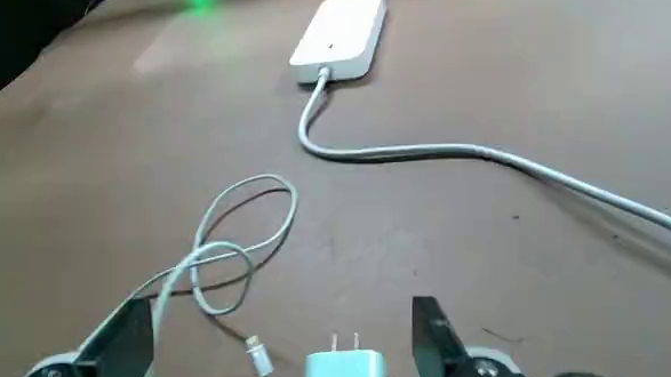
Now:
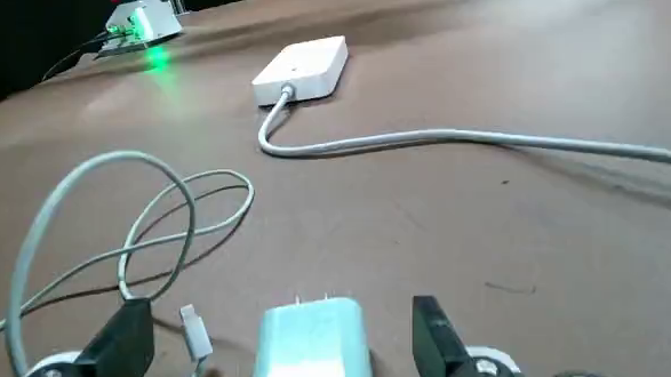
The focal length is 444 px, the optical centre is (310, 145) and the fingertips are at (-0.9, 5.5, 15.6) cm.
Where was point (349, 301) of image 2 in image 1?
[374, 353]
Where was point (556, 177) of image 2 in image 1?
[563, 216]
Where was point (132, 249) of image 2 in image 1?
[199, 263]
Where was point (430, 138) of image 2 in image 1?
[457, 151]
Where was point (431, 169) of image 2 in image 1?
[454, 192]
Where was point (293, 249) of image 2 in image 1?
[330, 273]
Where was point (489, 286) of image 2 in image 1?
[486, 331]
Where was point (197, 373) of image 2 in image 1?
out of view
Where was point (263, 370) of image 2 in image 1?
out of view
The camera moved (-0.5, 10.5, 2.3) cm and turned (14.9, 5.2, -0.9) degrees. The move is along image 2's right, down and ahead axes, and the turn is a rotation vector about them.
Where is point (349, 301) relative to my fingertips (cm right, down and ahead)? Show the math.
In image 1: (374, 353)
Lens distortion: small
Without the rotation = (374, 353) rotated by (-14.9, -5.2, 0.9) degrees = (336, 515)
Shift in y = 515 - 301 = 214 px
Pixels from centre = 515 - 145 = 370 px
Depth = (focal length · move down - pixels from centre · move ahead) / shift = (444 · 10.5 - 370 · 2.3) / 214 = (4662 - 851) / 214 = 3811 / 214 = 17.8 cm
Right of the camera = (x - centre x) · depth / focal length = (349 - 310) · 17.8 / 444 = 1.6 cm
Down from the camera = (y - centre y) · depth / focal length = (301 - 145) · 17.8 / 444 = 6.3 cm
From the fingertips = (right, down, depth) - fingertips = (1.6, 6.3, 17.8) - (-0.9, 5.5, 15.6) = (2.5, 0.8, 2.2) cm
Between the fingers? no
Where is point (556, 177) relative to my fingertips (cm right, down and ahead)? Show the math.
In image 1: (563, 216)
Lens distortion: small
Without the rotation = (563, 216) rotated by (-14.9, -5.2, 0.9) degrees = (527, 340)
Shift in y = 340 - 177 = 163 px
Pixels from centre = 340 - 145 = 195 px
Depth = (focal length · move down - pixels from centre · move ahead) / shift = (444 · 10.5 - 195 · 2.3) / 163 = (4662 - 448.5) / 163 = 4213.5 / 163 = 25.8 cm
Right of the camera = (x - centre x) · depth / focal length = (556 - 310) · 25.8 / 444 = 14.3 cm
Down from the camera = (y - centre y) · depth / focal length = (177 - 145) · 25.8 / 444 = 1.9 cm
From the fingertips = (right, down, depth) - fingertips = (14.3, 1.9, 25.8) - (-0.9, 5.5, 15.6) = (15.2, -3.6, 10.2) cm
Between the fingers? no
